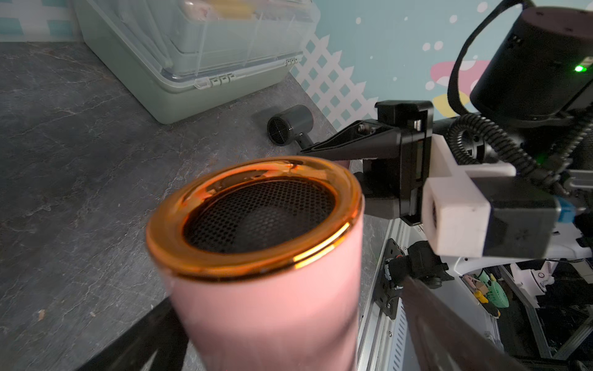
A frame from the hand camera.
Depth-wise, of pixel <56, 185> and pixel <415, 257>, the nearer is pixel <56, 185>.
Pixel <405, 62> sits 592 mm from the camera.
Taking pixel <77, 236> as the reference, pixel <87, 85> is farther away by 79 mm.
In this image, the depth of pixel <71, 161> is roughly 273 mm.
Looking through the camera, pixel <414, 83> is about 603 mm away.
